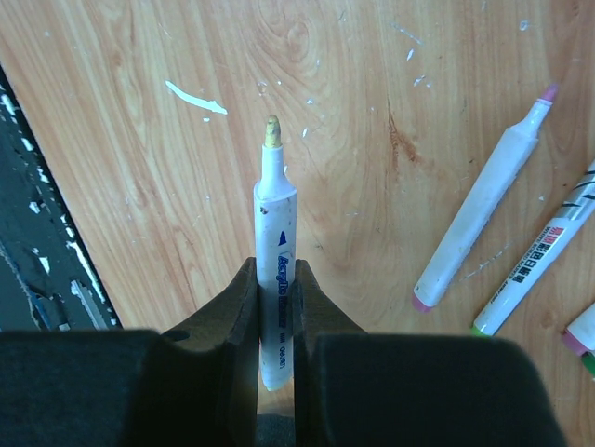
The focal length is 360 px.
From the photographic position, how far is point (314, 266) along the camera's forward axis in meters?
0.196

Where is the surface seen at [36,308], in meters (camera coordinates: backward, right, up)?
(-0.270, -0.195, -0.066)

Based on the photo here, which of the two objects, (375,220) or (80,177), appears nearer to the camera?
(375,220)

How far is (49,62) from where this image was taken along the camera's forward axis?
0.618ft

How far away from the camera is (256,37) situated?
0.157m

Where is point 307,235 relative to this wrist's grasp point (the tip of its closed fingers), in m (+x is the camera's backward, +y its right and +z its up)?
(-0.040, 0.013, 0.012)

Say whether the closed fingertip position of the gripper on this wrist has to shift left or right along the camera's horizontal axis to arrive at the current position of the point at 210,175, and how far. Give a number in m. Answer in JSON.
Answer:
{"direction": "left", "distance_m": 0.038}

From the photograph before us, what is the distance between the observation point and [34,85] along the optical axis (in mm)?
196

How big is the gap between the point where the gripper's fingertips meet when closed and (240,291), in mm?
44

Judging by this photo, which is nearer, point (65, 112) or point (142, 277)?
point (65, 112)

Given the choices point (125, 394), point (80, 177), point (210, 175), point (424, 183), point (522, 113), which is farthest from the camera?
point (80, 177)

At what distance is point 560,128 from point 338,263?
112 mm

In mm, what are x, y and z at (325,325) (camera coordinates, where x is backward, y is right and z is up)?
(-82, 7, -23)

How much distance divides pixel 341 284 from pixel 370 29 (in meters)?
0.123

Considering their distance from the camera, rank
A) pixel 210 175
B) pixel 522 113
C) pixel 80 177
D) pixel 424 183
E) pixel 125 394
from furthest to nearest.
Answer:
1. pixel 80 177
2. pixel 210 175
3. pixel 424 183
4. pixel 522 113
5. pixel 125 394

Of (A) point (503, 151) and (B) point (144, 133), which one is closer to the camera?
(A) point (503, 151)

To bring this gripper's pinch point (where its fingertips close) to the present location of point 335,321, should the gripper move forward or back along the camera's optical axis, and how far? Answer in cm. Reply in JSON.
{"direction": "back", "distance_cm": 6.5}

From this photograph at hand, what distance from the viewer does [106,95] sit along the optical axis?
0.187m

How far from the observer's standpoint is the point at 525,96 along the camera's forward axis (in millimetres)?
140

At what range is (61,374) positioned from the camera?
0.031 m

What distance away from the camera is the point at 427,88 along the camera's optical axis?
0.486 feet

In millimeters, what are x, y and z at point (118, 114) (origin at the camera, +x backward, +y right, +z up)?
(-190, -93, 56)

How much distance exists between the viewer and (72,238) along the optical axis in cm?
23.6

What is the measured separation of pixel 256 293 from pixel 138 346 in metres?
0.075

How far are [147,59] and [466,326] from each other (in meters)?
0.209

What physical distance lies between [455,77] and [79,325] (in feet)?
0.960

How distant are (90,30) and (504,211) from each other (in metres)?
0.213
